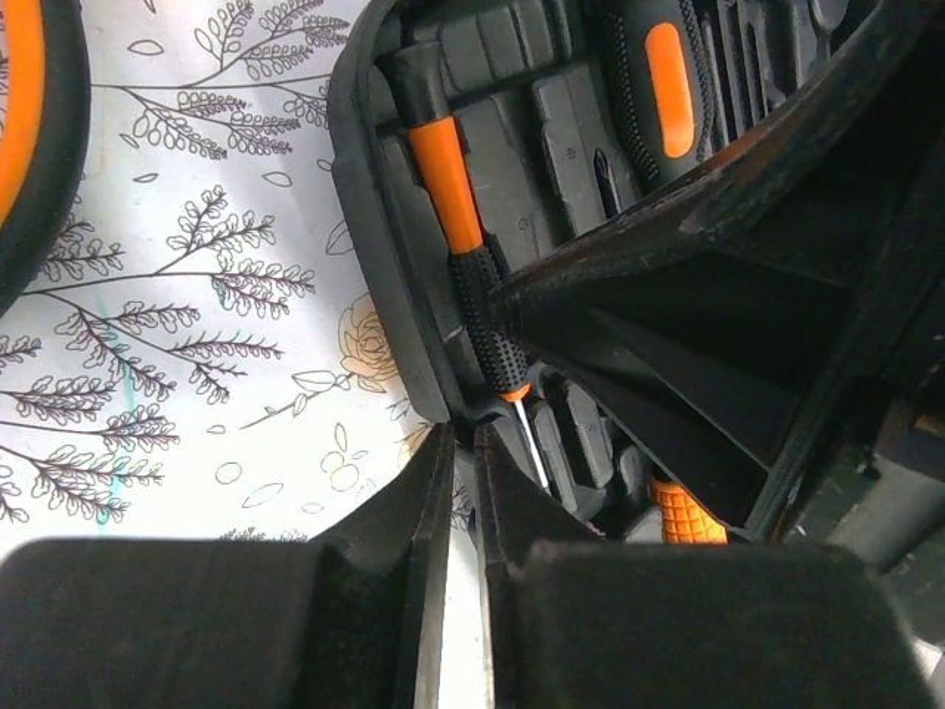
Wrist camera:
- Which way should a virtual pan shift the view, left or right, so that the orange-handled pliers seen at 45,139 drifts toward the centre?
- left
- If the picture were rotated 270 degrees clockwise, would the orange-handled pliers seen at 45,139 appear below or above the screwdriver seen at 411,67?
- below
